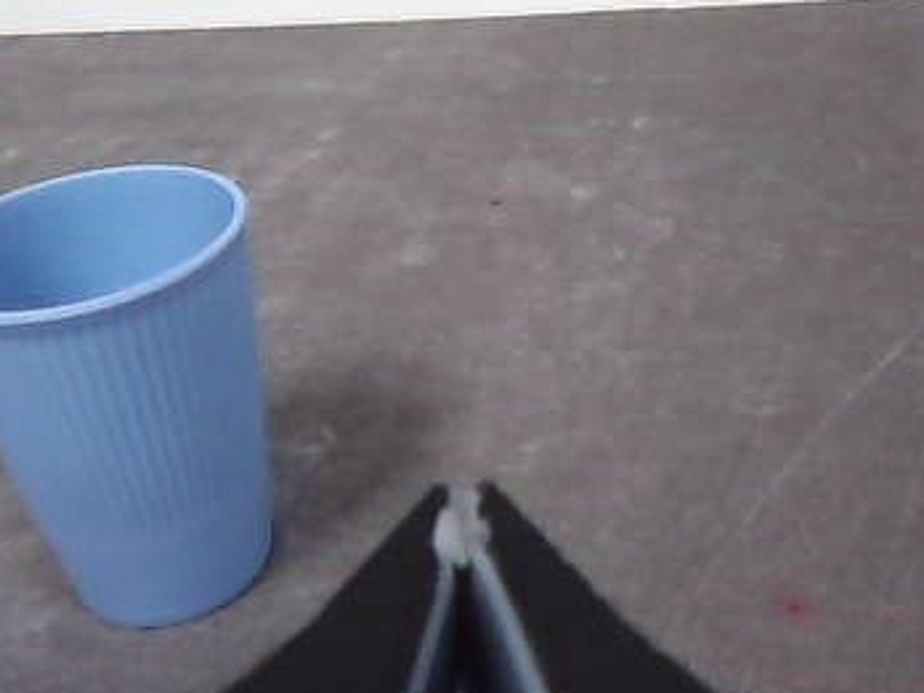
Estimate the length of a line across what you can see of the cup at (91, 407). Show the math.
True span ~ 12.1 cm
Edges: (72, 173), (110, 620)
Span in pixels = sqrt((110 - 72)**2 + (620 - 173)**2) = 449 px
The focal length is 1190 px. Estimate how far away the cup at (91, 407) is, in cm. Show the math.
Distance from the camera = focal length * true span / span in pixels = 1190 * 12.1 / 449 = 32.1 cm
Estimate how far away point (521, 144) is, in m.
0.597
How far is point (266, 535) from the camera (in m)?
0.344
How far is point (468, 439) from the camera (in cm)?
38.7
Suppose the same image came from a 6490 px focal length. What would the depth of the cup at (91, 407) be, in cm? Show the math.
Distance from the camera = focal length * true span / span in pixels = 6490 * 12.1 / 449 = 174.9 cm
